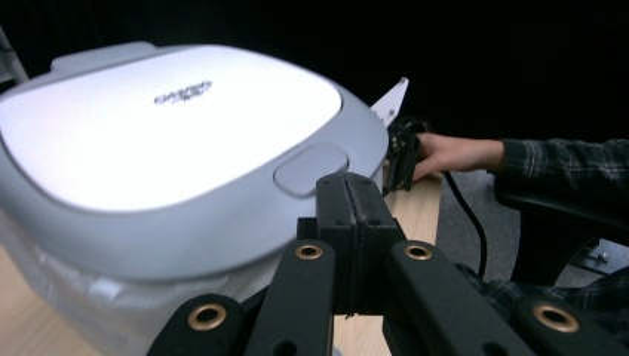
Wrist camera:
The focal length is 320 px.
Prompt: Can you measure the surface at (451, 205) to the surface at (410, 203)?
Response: 112.4 cm

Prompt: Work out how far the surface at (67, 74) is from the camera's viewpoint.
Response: 19.5 cm

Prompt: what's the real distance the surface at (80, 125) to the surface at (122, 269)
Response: 9.4 cm

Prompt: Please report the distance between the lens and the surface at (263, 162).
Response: 14.9 cm

